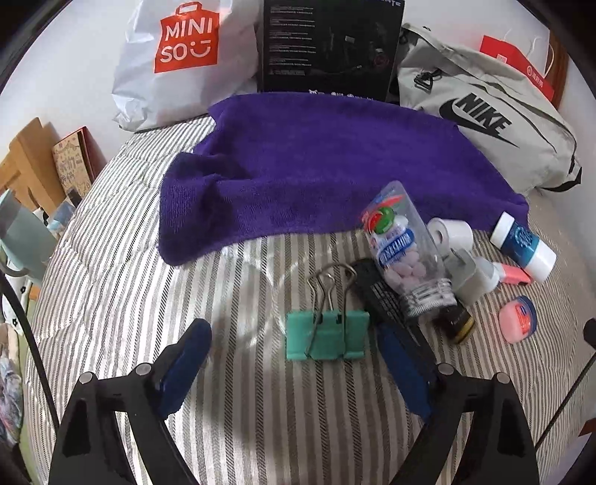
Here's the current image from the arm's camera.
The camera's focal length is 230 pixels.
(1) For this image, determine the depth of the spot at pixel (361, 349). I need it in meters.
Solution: Around 0.110 m.
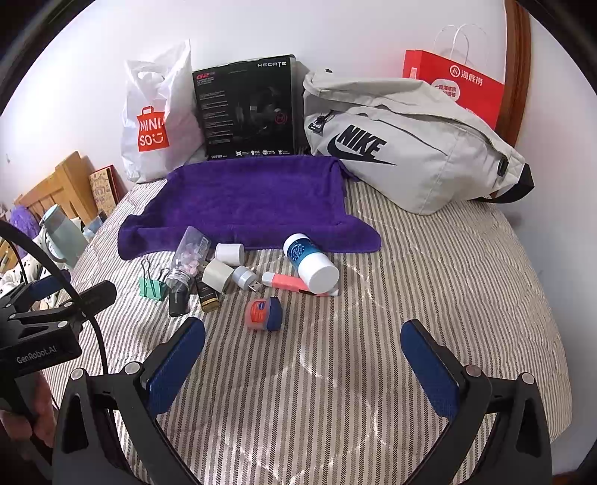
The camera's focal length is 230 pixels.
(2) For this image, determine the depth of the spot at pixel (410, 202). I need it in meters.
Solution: Around 0.339 m.
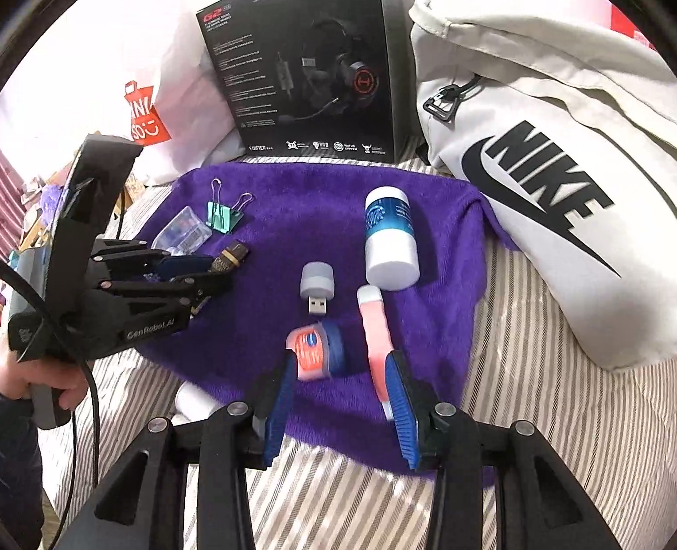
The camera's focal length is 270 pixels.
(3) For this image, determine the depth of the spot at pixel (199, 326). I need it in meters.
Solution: Around 0.202 m.
